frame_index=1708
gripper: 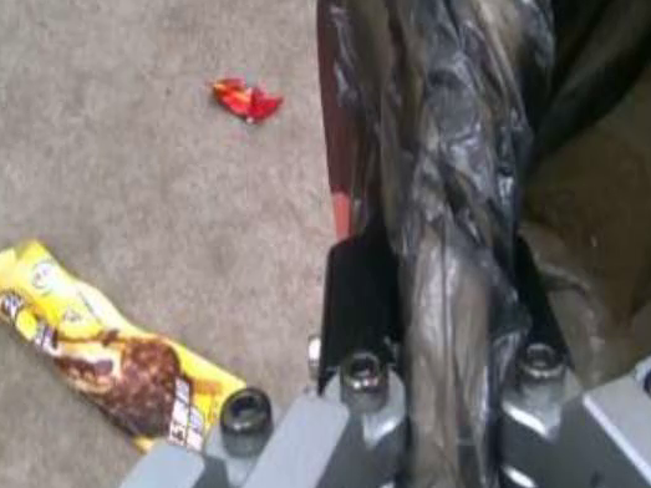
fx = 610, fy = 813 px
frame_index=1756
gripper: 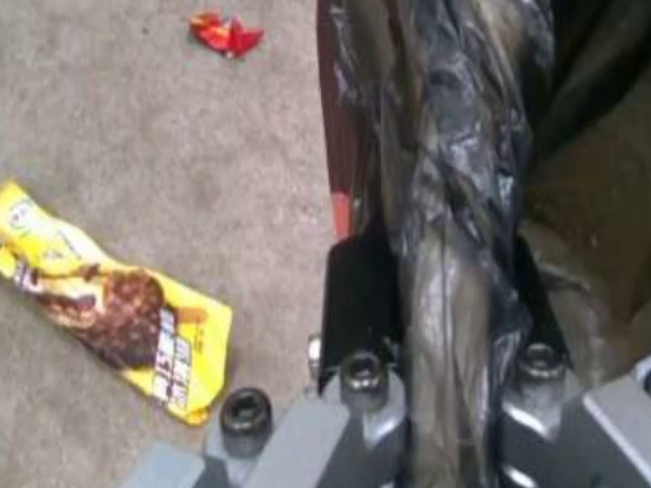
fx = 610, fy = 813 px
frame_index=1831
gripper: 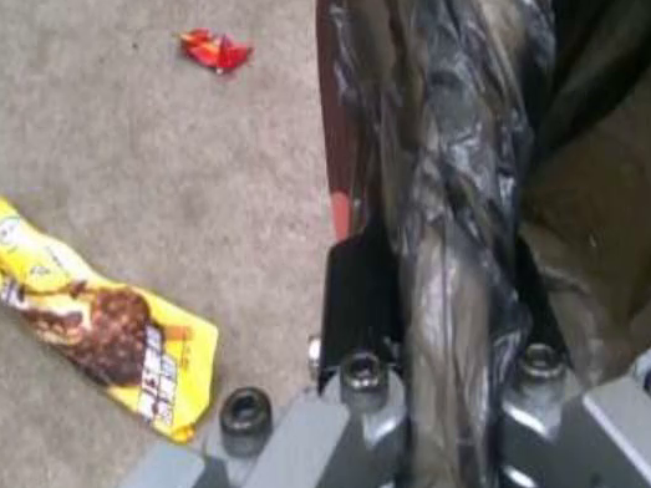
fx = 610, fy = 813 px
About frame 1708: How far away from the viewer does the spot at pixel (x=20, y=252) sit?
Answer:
Approximately 47.9 centimeters.
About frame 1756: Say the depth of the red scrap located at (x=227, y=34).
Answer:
Approximately 63.0 centimeters.
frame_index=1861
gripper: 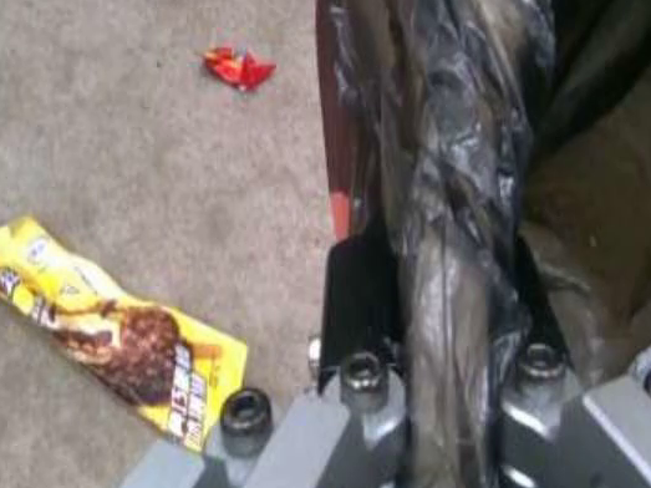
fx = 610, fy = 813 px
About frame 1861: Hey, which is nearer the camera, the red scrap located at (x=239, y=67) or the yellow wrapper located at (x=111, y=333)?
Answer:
The yellow wrapper.
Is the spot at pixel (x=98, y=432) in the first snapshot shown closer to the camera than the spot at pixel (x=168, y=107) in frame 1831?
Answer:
Yep.
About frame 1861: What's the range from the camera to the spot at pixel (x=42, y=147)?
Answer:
Approximately 53.7 centimeters.
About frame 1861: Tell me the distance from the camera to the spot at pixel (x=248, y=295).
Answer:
Approximately 51.0 centimeters.
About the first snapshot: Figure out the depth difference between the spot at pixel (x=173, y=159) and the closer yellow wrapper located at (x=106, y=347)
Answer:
Approximately 12.5 centimeters.
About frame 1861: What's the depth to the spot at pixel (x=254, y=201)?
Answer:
Approximately 56.0 centimeters.
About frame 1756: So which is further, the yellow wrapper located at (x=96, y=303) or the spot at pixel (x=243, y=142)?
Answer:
The spot at pixel (x=243, y=142).
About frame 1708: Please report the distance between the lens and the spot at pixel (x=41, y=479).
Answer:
Approximately 42.1 centimeters.
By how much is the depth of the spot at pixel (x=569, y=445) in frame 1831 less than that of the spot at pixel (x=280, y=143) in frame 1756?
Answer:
48.8 centimeters.
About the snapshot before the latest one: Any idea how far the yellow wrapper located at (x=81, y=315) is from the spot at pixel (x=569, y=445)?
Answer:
Approximately 41.6 centimeters.
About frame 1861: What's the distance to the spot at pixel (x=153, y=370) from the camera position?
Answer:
Approximately 44.6 centimeters.
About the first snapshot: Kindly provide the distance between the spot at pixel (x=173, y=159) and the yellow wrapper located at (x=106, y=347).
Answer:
Approximately 17.0 centimeters.
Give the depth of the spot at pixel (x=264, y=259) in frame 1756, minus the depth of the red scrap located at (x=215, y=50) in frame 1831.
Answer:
-12.3 centimeters.
